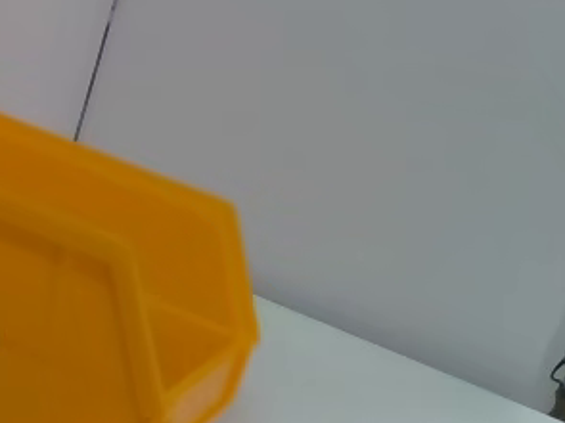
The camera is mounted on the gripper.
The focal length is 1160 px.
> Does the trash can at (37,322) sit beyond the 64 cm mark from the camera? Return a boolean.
false
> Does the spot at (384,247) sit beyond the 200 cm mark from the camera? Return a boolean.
false
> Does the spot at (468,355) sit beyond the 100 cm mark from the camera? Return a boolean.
false
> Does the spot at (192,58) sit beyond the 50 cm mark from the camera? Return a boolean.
true
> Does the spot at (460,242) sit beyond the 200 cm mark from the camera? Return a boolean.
false
